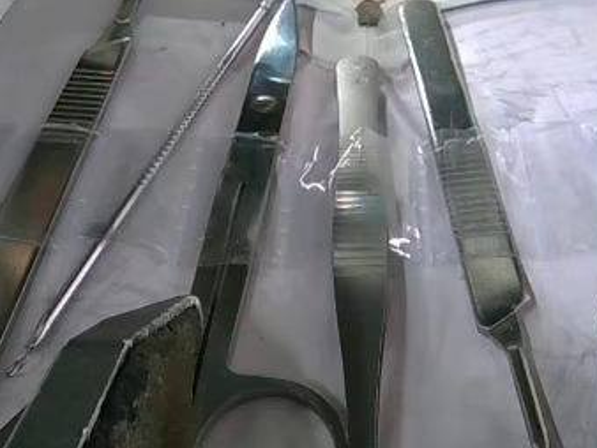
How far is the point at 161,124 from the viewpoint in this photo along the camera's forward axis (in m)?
0.13

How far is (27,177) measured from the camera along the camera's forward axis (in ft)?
0.39

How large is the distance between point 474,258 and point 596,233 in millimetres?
20

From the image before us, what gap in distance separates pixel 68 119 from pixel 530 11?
3.83 inches

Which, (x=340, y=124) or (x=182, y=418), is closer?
(x=182, y=418)

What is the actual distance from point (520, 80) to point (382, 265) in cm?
5.4

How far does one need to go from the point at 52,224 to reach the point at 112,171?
14 millimetres

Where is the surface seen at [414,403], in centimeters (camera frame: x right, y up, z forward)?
(1.5, -2.3, 8.6)

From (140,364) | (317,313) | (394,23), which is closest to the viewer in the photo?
(140,364)

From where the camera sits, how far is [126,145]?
4.82 inches

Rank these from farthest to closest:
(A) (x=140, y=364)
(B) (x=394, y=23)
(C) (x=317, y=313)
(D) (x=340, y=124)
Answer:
1. (B) (x=394, y=23)
2. (D) (x=340, y=124)
3. (C) (x=317, y=313)
4. (A) (x=140, y=364)

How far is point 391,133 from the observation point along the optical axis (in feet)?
0.40

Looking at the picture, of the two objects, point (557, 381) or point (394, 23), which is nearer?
point (557, 381)

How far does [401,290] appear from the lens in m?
0.10

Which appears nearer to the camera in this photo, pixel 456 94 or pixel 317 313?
pixel 317 313

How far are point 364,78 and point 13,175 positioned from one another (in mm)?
65

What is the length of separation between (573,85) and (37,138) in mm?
98

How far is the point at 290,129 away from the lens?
12.4cm

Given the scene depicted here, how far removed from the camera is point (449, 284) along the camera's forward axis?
97 mm

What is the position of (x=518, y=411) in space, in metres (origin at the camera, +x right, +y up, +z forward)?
(0.028, -0.024, 0.084)

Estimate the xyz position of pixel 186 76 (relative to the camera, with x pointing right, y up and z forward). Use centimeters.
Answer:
(-2.1, 2.8, 13.7)

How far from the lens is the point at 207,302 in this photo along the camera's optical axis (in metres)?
0.10

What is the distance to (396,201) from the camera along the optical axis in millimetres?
109
